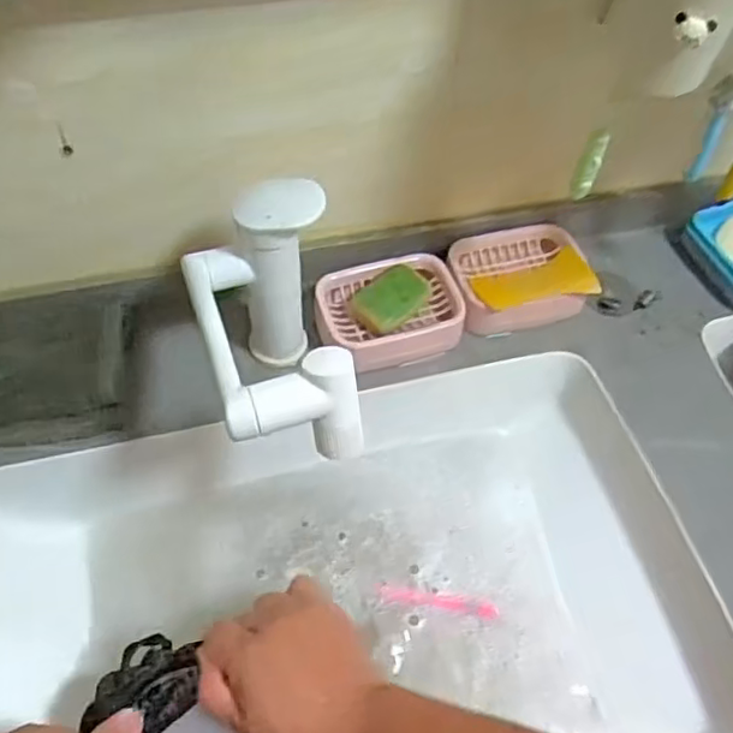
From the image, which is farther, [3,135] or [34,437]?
[34,437]

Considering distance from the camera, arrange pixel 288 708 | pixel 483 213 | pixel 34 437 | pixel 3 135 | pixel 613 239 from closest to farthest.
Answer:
pixel 288 708 → pixel 3 135 → pixel 34 437 → pixel 483 213 → pixel 613 239

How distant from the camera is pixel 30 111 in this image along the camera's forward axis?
493 millimetres

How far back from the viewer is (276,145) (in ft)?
1.94

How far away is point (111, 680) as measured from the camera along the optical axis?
0.50 meters

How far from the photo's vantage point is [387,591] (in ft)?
2.02

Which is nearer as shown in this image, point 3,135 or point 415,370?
point 3,135

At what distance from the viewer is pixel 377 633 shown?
599 mm

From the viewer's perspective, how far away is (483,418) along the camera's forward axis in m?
0.69

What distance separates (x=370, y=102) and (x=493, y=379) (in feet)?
0.88

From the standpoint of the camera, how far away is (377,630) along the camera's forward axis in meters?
0.60

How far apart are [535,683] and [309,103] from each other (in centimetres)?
49.4

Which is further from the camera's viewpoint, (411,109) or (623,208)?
(623,208)

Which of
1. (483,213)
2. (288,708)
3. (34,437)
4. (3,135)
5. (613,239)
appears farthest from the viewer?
(613,239)

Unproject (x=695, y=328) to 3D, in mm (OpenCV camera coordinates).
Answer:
(305, -35, 677)

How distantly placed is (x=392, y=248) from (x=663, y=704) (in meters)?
0.44

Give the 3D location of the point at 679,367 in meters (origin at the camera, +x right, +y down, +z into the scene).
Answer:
(0.282, 0.001, 0.657)

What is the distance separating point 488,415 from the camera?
68.7 cm

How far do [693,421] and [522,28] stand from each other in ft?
1.17

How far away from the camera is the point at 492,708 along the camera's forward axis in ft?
1.88

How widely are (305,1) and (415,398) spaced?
341mm

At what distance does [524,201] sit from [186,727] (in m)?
0.50

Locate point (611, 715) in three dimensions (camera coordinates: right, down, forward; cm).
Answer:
(19.0, 27.1, 56.5)
